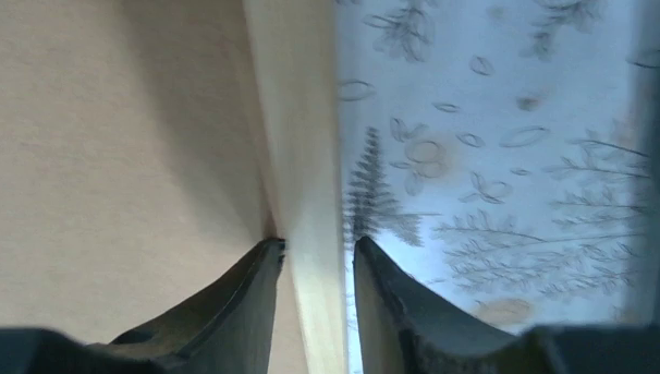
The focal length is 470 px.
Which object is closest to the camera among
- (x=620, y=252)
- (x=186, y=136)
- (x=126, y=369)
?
(x=126, y=369)

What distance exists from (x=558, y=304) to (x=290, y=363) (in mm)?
113

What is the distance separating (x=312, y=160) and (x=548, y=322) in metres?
0.114

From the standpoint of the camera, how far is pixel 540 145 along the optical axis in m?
0.120

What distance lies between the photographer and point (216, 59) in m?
0.109

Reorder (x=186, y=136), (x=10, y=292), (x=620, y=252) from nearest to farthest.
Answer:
(x=186, y=136) < (x=620, y=252) < (x=10, y=292)

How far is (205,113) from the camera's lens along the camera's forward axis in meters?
0.120

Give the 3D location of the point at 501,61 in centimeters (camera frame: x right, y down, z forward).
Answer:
(3.8, -2.8, 10.5)

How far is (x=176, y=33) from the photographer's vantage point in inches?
4.12

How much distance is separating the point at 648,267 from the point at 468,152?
7.7cm

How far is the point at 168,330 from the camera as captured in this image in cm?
7.6

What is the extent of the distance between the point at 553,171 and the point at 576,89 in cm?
2.5

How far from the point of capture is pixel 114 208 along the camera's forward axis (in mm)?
145

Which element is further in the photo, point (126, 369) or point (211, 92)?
point (211, 92)

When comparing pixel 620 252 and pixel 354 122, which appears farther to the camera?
pixel 620 252

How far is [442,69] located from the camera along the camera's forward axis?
0.107 m

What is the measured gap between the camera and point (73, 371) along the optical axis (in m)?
0.036

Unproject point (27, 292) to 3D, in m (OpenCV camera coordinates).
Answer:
(-0.120, 0.042, 0.182)

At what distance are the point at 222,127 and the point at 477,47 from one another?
6.5 cm

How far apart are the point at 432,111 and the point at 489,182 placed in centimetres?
2.9

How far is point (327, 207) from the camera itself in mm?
142

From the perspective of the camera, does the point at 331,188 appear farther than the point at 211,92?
Yes

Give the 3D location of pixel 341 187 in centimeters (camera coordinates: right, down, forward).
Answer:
(0.3, 0.0, 13.7)
